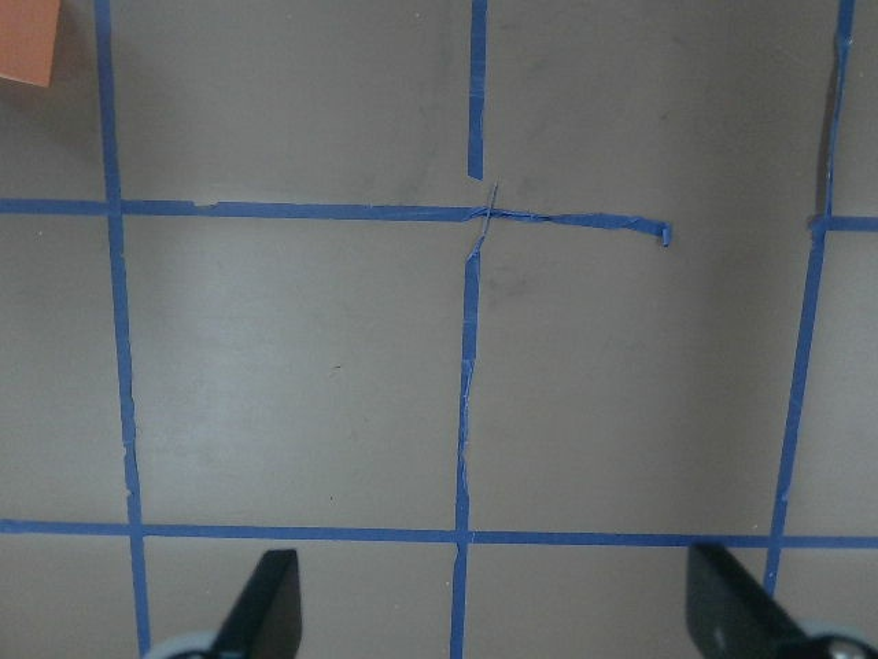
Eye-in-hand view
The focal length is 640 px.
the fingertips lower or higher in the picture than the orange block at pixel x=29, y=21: lower
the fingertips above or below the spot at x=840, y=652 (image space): above
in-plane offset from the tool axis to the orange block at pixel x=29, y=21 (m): left: 0.264, up: 0.221
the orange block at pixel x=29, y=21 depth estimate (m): 0.382
